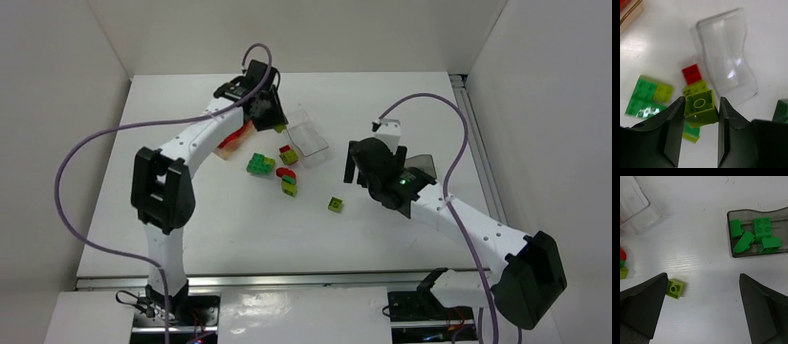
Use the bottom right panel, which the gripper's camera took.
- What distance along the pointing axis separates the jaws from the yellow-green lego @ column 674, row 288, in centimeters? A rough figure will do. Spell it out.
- Five centimetres
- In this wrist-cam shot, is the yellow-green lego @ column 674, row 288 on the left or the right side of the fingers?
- Left
